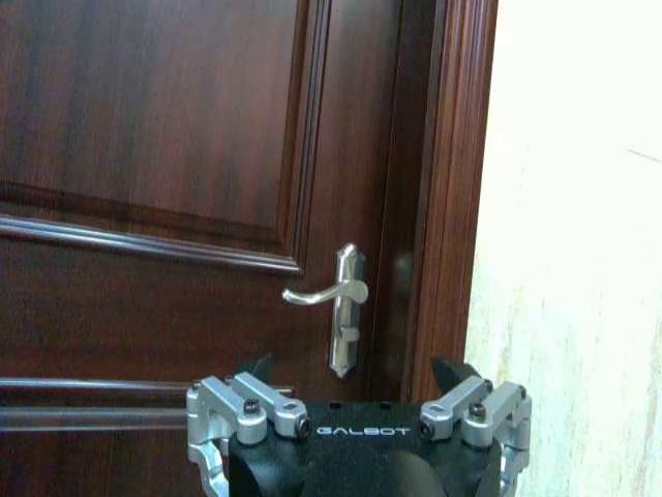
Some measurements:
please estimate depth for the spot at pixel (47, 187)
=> Roughly 39.4 centimetres
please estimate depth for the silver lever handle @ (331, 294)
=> Roughly 44.6 centimetres
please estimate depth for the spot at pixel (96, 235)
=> Roughly 40.6 centimetres
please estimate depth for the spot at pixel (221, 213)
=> Roughly 45.2 centimetres
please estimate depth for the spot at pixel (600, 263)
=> Roughly 52.3 centimetres
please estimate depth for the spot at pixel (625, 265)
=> Roughly 53.9 centimetres
